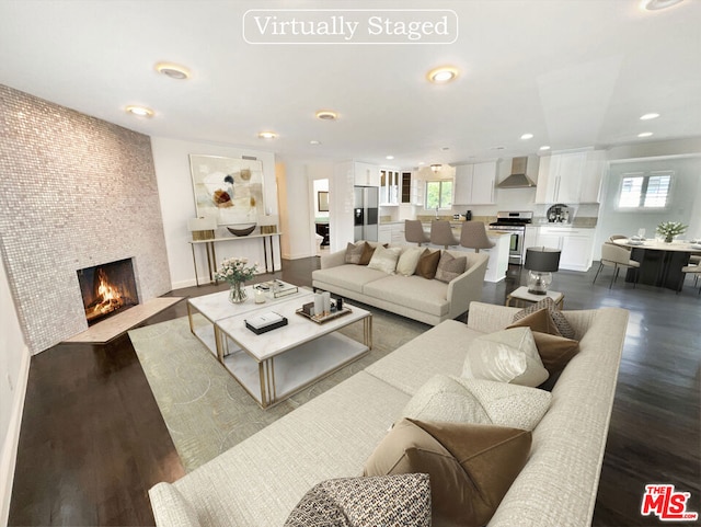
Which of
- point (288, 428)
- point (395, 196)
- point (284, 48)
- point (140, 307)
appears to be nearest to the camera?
point (288, 428)

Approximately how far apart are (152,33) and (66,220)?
2380 mm

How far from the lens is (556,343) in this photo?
4.11ft

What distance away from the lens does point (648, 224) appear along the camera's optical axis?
584 cm

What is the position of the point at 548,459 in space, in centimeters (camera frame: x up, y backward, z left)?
(-47, -67, -47)

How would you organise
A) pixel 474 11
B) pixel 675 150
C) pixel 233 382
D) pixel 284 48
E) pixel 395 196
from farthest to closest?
pixel 395 196 → pixel 675 150 → pixel 233 382 → pixel 284 48 → pixel 474 11

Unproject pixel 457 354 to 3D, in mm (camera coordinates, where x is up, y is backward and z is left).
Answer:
(-585, -1796, -687)

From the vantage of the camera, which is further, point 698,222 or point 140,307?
point 698,222

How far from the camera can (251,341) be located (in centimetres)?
206

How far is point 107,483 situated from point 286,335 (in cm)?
119

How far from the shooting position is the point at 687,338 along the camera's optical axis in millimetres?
2805

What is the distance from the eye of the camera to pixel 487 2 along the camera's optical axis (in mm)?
1455

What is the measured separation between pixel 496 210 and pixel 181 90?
675cm

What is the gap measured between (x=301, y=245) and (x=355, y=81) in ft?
16.8

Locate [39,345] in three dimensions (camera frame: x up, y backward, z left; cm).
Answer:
(-79, -270, 300)

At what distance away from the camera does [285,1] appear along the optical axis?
1.47 metres

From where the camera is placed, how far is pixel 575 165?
5562 mm

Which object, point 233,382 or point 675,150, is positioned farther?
point 675,150

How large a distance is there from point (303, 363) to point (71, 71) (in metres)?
2.92

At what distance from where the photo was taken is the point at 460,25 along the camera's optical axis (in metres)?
1.64

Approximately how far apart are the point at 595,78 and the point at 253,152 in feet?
15.7

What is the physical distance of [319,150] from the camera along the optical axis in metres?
5.25

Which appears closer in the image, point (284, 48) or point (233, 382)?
point (284, 48)
